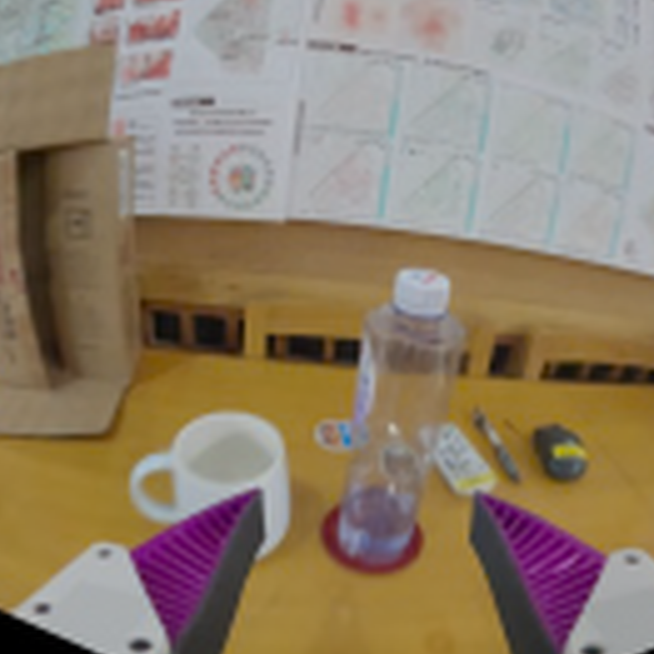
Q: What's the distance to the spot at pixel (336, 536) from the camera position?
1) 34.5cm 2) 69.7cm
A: 1
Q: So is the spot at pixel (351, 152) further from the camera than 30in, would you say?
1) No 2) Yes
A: 1
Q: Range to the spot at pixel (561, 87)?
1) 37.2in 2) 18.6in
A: 2
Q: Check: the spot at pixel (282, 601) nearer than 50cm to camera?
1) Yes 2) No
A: 1
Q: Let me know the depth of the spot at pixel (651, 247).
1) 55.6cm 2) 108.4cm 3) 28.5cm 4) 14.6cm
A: 1
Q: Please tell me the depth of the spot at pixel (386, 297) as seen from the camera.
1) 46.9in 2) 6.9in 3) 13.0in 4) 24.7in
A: 4
